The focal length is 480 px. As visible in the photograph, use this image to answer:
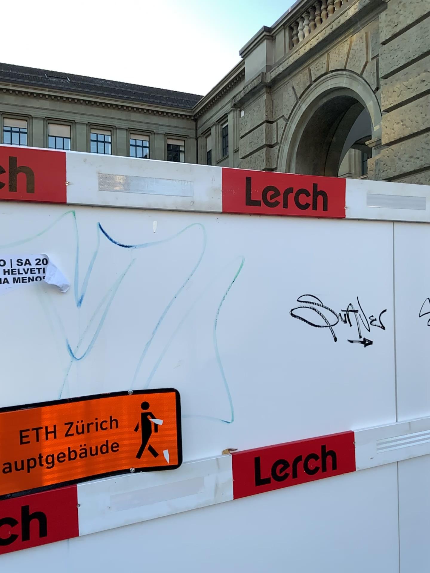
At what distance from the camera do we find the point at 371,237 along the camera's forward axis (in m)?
1.87

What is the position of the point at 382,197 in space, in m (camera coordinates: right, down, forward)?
(0.66, -0.33, 1.87)

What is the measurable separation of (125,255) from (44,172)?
0.33m

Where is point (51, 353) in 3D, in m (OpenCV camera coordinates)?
(-0.47, 0.21, 1.38)

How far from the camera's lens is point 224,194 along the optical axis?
1.59 meters

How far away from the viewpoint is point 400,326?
6.31 ft

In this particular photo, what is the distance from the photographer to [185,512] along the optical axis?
152 centimetres

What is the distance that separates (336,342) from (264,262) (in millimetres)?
427

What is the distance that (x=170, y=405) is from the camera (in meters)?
1.46

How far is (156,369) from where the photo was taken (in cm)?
148

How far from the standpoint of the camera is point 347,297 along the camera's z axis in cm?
182

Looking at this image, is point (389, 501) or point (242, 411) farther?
point (389, 501)

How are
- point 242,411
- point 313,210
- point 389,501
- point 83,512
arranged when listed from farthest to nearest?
point 389,501, point 313,210, point 242,411, point 83,512

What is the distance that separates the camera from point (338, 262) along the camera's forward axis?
1807 millimetres

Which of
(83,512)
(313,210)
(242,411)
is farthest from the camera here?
(313,210)

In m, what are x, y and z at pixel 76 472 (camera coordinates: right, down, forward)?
(-0.40, 0.56, 1.38)

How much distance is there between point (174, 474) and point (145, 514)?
0.14 metres

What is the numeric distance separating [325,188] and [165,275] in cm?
68

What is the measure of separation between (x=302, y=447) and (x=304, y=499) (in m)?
0.19

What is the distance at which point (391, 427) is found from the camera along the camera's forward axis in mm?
1873

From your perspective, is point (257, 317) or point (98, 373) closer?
point (98, 373)

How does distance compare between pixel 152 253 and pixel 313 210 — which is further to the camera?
pixel 313 210

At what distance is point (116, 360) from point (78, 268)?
0.30 m
